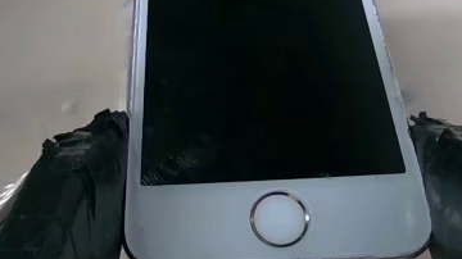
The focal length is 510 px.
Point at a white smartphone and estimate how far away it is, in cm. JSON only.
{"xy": [272, 162], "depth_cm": 9.4}
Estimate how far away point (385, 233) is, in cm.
8.5
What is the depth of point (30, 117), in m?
0.17
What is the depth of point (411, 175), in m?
0.09
